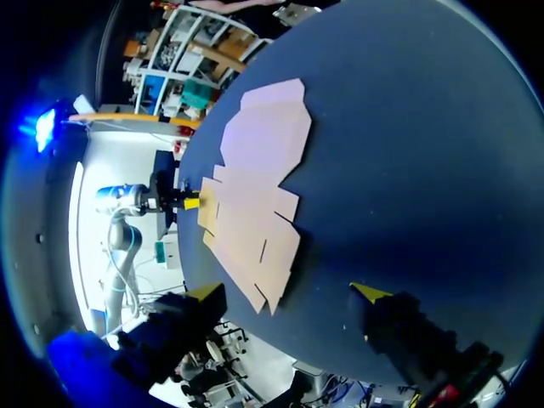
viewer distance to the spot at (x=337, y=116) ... 18.9cm
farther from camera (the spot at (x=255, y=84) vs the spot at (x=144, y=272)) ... the spot at (x=144, y=272)
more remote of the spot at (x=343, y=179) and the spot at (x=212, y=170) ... the spot at (x=212, y=170)
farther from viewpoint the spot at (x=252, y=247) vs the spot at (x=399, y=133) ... the spot at (x=252, y=247)
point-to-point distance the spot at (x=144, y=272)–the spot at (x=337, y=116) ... 333.7cm
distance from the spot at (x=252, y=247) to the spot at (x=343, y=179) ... 19.6cm
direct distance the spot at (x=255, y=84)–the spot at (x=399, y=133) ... 34.2cm
